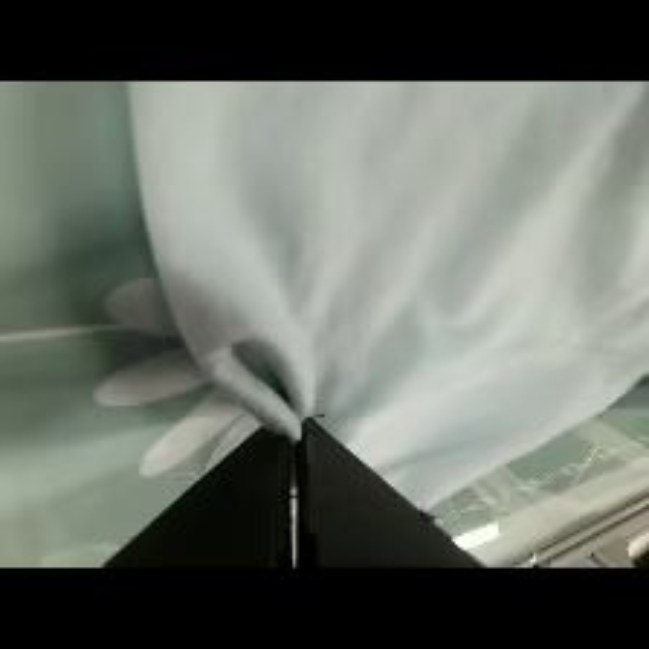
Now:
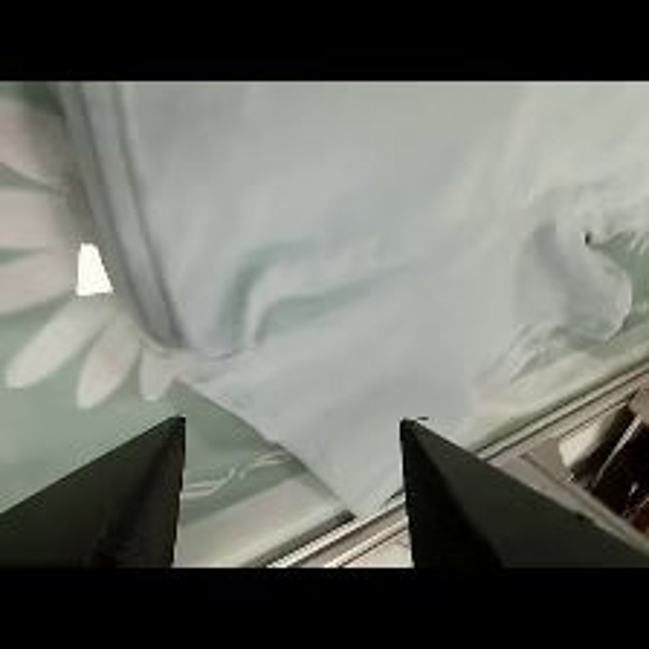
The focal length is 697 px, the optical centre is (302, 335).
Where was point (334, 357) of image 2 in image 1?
[433, 453]
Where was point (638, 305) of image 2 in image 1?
out of view
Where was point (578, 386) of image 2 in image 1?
[647, 486]
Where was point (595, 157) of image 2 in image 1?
out of view
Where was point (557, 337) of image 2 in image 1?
[637, 437]
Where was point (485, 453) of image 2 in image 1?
[552, 550]
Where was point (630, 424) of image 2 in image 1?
out of view
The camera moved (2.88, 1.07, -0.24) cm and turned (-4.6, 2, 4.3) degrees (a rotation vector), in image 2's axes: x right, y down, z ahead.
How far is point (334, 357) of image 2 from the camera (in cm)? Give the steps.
In image 1: (433, 453)
Lens distortion: small
With the camera's turn undone = (433, 453) rotated by (4.6, -2, -4.3) degrees = (413, 387)
Disparity in x = 413 - 334 = 79 px
Pixels from centre = 413 - 302 = 111 px
Depth = (focal length · move right - pixels from centre · move ahead) / disparity = (697 · 2.88 - 111 · (-0.24)) / 79 = (2007.36 - (-26.64)) / 79 = 2034 / 79 = 25.7 cm
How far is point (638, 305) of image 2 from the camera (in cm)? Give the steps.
In image 1: out of view, so can't triangulate
Estimated depth ≈ 46.4 cm
